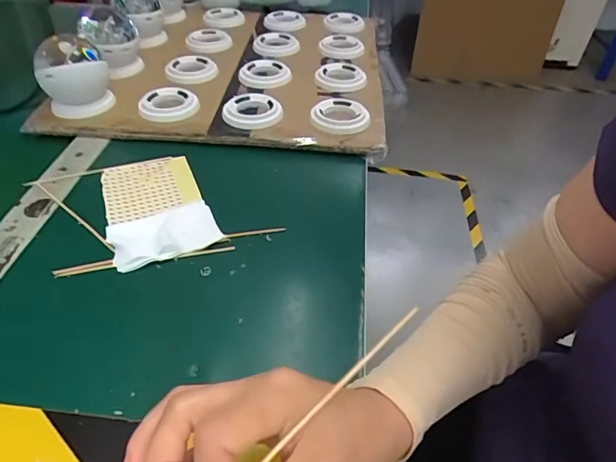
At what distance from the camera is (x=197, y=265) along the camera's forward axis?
38.8 centimetres

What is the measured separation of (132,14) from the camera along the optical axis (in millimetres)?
746

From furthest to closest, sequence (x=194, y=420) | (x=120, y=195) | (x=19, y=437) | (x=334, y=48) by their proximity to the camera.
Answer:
(x=334, y=48)
(x=120, y=195)
(x=19, y=437)
(x=194, y=420)

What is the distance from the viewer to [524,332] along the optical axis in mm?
325

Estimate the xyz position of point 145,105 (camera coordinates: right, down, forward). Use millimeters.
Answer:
(-203, -157, 564)

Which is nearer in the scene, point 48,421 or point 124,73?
point 48,421

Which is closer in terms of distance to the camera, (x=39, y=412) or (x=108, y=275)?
(x=39, y=412)

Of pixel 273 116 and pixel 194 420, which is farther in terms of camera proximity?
pixel 273 116

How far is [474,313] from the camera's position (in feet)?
1.034

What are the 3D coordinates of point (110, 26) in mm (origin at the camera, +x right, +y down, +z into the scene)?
(-282, -292, 645)

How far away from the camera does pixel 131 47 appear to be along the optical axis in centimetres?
66.1

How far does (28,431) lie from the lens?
283 millimetres

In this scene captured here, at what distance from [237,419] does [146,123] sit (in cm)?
45.1

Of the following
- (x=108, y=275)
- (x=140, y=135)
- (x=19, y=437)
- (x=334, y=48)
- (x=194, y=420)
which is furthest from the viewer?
(x=334, y=48)

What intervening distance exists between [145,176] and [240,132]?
123 millimetres

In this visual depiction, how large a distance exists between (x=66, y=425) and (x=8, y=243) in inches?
7.87

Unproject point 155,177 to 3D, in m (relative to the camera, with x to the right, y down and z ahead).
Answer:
(-0.164, -0.057, 0.485)

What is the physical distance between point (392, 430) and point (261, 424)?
2.91 inches

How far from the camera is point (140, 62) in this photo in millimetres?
698

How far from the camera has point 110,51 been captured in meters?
0.637

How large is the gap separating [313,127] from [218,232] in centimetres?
20.2

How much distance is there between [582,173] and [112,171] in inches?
17.16

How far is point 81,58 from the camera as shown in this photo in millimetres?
536
